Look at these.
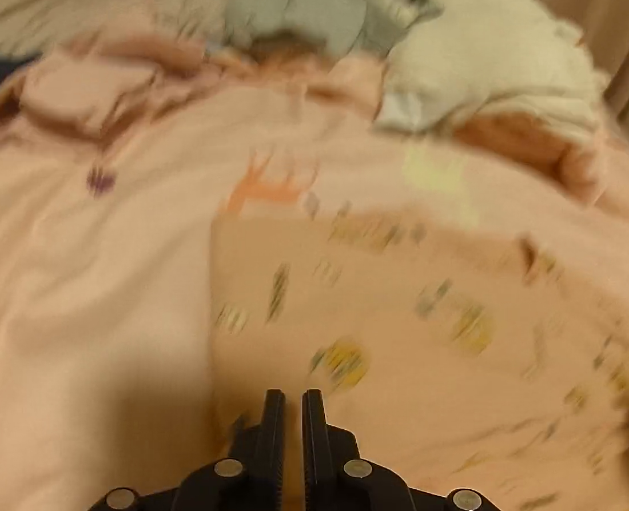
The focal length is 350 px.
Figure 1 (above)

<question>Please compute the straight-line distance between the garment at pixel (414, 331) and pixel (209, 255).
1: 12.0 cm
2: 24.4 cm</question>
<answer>1: 12.0 cm</answer>
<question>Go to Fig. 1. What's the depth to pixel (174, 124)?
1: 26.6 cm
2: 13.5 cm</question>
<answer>1: 26.6 cm</answer>
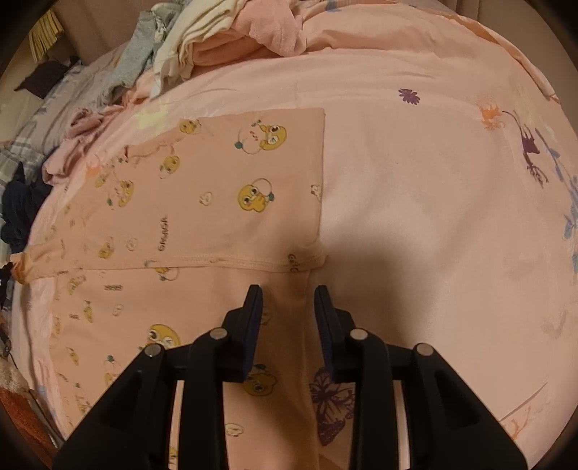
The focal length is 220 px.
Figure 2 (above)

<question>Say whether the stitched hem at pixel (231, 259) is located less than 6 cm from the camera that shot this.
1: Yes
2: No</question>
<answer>2: No</answer>
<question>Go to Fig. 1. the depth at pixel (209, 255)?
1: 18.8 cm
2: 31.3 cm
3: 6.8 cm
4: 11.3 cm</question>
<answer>1: 18.8 cm</answer>
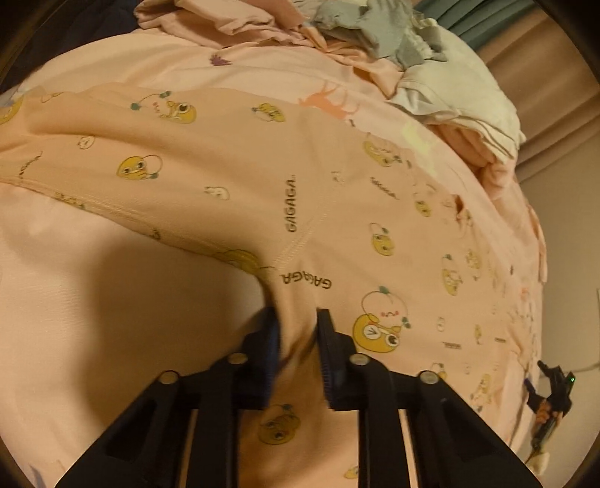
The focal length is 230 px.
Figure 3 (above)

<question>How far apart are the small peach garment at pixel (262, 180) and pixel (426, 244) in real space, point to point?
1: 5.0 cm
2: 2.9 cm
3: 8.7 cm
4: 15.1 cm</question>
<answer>4: 15.1 cm</answer>
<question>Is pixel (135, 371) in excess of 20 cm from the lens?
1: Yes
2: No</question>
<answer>2: No</answer>
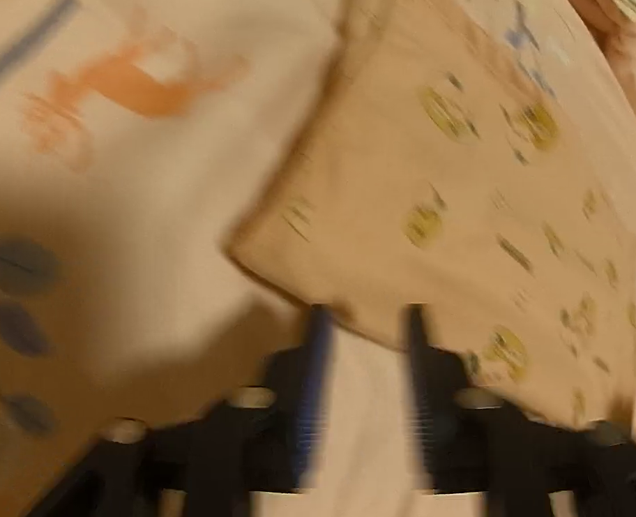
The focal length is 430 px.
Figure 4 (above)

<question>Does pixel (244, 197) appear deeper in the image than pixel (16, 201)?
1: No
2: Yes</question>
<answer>2: Yes</answer>
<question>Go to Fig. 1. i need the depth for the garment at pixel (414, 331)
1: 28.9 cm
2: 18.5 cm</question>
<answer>2: 18.5 cm</answer>
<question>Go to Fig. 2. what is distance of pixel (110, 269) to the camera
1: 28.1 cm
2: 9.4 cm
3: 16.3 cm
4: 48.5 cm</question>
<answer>3: 16.3 cm</answer>
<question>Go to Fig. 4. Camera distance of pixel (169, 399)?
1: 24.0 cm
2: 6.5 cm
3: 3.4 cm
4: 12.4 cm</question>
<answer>4: 12.4 cm</answer>
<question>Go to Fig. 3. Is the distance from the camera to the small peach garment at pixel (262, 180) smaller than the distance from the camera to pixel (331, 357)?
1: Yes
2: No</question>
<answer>2: No</answer>
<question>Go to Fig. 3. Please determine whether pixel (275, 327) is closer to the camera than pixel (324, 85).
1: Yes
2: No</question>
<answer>1: Yes</answer>
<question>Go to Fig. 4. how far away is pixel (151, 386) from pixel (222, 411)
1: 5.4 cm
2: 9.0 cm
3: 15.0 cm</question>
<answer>1: 5.4 cm</answer>
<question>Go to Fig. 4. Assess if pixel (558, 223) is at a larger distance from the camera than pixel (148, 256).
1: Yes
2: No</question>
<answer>1: Yes</answer>
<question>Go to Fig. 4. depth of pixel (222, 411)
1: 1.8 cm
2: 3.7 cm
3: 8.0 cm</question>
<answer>3: 8.0 cm</answer>
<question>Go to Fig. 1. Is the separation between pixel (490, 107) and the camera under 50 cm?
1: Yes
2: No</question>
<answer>1: Yes</answer>
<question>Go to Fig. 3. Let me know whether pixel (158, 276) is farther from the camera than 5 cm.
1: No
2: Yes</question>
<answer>2: Yes</answer>
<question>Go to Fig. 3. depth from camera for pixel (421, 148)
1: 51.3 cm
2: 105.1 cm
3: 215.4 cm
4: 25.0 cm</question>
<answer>4: 25.0 cm</answer>
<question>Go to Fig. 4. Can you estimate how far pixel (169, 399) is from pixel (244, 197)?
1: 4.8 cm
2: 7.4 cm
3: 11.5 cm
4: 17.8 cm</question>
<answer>2: 7.4 cm</answer>
